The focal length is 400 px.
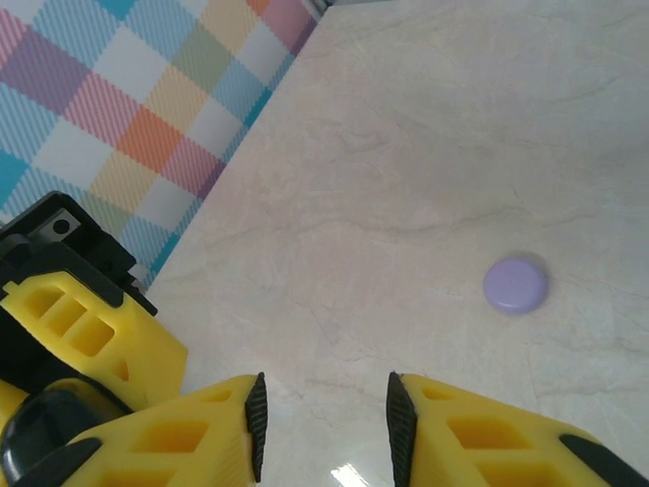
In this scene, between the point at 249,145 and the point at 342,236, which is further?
the point at 249,145

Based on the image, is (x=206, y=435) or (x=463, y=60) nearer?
(x=206, y=435)

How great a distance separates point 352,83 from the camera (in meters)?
0.613

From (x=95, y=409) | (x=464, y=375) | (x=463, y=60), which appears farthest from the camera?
(x=463, y=60)

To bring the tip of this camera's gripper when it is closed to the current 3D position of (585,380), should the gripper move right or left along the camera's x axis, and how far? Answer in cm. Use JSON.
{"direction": "right", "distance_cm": 19.7}

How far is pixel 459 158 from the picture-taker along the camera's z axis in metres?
0.440

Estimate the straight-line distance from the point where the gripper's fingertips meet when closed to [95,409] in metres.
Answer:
0.058

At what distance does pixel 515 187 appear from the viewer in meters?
0.388

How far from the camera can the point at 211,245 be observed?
669mm

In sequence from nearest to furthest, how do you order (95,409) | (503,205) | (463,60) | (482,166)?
(95,409)
(503,205)
(482,166)
(463,60)

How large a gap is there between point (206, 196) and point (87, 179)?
216 millimetres

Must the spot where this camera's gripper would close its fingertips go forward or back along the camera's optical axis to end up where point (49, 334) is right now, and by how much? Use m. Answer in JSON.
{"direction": "forward", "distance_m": 0.024}

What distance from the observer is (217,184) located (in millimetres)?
740

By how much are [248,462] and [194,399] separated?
0.016 m

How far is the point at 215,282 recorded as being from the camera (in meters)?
0.620

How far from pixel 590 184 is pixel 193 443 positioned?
1.284 feet

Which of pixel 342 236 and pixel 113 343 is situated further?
pixel 342 236

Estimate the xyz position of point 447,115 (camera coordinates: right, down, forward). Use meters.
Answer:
(0.153, -0.155, 0.475)

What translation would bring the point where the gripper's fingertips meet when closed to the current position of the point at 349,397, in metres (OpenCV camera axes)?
(0.029, 0.120, 0.313)

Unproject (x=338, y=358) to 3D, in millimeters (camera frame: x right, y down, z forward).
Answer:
(20, 123, 432)

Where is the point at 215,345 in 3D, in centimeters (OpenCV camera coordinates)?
(-14.7, 14.2, 56.3)

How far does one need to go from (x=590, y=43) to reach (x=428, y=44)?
0.204 m

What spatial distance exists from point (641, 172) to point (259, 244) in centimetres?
45.0

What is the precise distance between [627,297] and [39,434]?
36.4 cm

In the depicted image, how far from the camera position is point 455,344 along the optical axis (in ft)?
1.190

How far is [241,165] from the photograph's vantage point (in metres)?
0.711

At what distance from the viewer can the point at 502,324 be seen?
0.346 m
